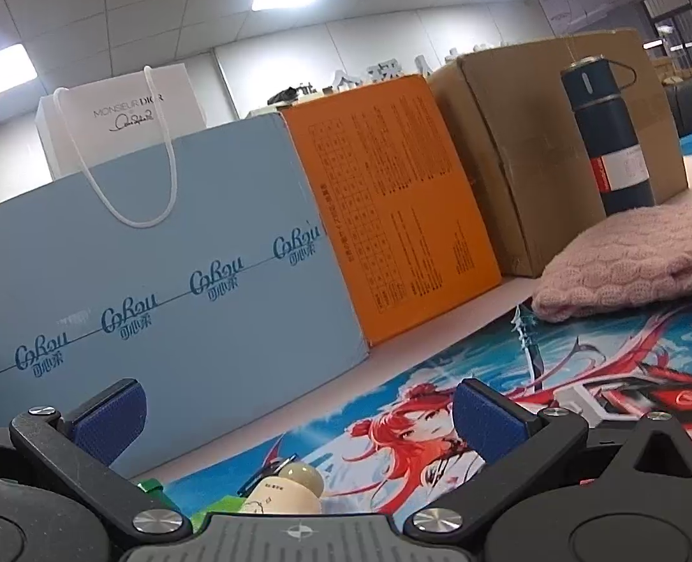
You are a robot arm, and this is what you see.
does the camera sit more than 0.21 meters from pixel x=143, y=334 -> Yes
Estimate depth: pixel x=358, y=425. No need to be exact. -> 0.35 meters
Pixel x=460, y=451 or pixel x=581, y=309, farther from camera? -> Pixel x=581, y=309
